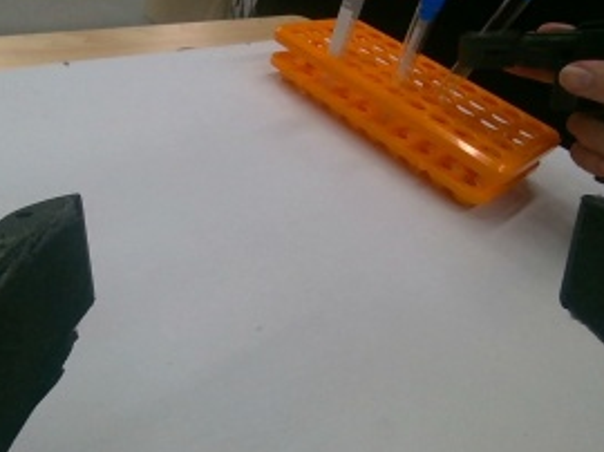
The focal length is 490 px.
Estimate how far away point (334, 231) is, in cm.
31.5
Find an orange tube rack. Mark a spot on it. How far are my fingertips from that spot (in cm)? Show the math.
Where the fingertips would meet: pixel (315, 235), depth ≈ 11.4 cm
Orange tube rack: pixel (444, 126), depth ≈ 36.5 cm
Forward = object depth − fingertip depth = 36.5 − 11.4 = 25.1 cm
Right of the fingertips ≈ 11.8 cm
Down from the fingertips ≈ -6.6 cm
Total distance = √(forward² + right² + down²) = √(25.1² + 11.8² + (-6.6)²) = 28.5 cm
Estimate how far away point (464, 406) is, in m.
0.237
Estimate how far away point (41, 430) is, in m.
0.181
